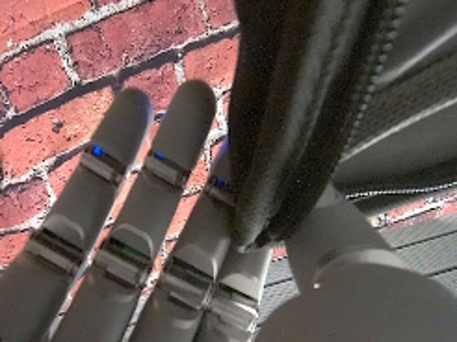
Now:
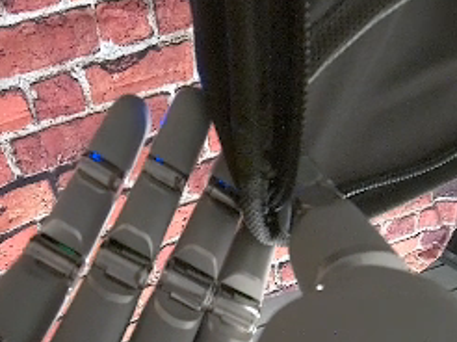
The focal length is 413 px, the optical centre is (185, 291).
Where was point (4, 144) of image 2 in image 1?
[58, 39]
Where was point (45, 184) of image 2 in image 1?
[108, 93]
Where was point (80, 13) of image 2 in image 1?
out of view
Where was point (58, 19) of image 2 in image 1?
out of view
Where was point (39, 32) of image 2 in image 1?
out of view
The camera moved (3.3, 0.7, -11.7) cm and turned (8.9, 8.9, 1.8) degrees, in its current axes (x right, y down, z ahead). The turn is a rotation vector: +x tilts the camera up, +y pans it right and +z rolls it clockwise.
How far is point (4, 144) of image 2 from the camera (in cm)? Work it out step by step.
In image 1: (58, 39)
Lens distortion: small, but non-square pixels can throw off triangulation
Estimated depth ~ 65.4 cm
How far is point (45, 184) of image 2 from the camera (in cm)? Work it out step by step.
In image 1: (108, 93)
Lens distortion: small, but non-square pixels can throw off triangulation
Estimated depth ~ 71.6 cm
